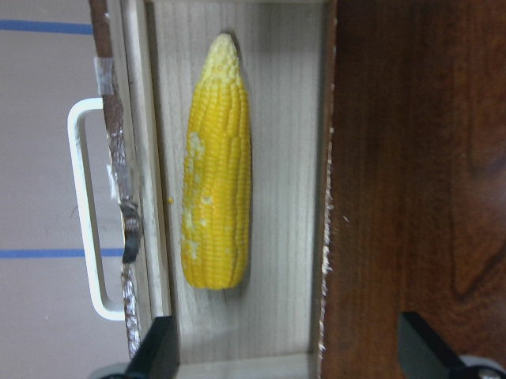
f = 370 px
**Which way should you move, and how far in each direction, so you point directly at the corn? No need to be exact.**
left 1 inch, up 2 inches

**How far forward along the tool axis does the corn sit relative to the gripper's fingertips? No need to be exact.**
3 inches

